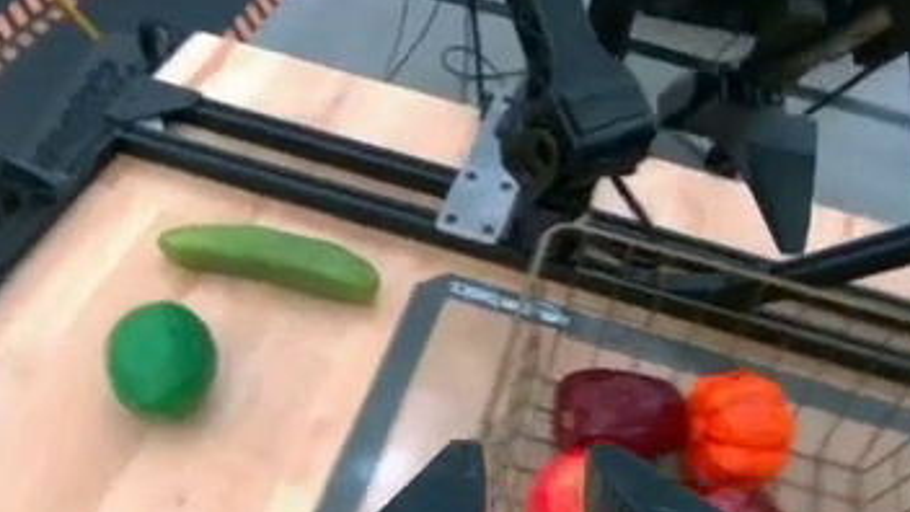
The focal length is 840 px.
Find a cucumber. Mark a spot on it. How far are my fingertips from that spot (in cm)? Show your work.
Where the fingertips would meet: pixel (534, 485), depth ≈ 11.0 cm
Cucumber: pixel (252, 252), depth ≈ 61.3 cm
Forward = object depth - fingertip depth = 61.3 - 11.0 = 50.3 cm
Right of the fingertips ≈ -16.0 cm
Down from the fingertips ≈ -8.2 cm
Distance = sqrt(forward^2 + right^2 + down^2) = sqrt(50.3^2 + (-16.0)^2 + (-8.2)^2) = 53.4 cm
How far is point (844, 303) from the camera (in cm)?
65.4
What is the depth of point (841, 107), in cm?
235.2
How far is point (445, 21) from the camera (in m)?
2.377
